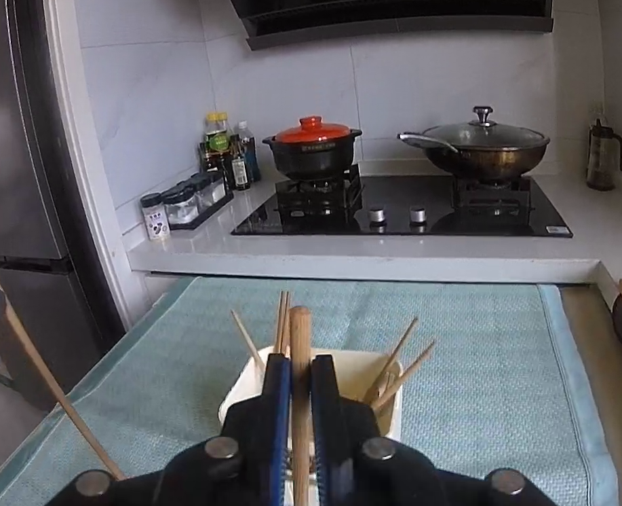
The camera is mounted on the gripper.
> How far off is the spot at pixel (559, 207) from whoever took this picture in cm? Format: JSON
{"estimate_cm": 88.0}
> How far from the camera would you say the red-lidded pot is in cm? Format: JSON
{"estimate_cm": 96.9}
> Of the lidded wok and the spot at pixel (212, 109), which is a longer way from the camera? Format: JSON
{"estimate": "spot at pixel (212, 109)"}
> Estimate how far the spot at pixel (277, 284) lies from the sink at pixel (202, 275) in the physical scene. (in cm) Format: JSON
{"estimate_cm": null}
> I'd like to know the distance between the spot at pixel (456, 21) and the light-blue towel at pixel (494, 396). (in cm) Format: JSON
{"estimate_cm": 94.5}
> Is the spot at pixel (166, 300) less than 60 centimeters away from where the picture was taken? Format: JSON
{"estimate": false}
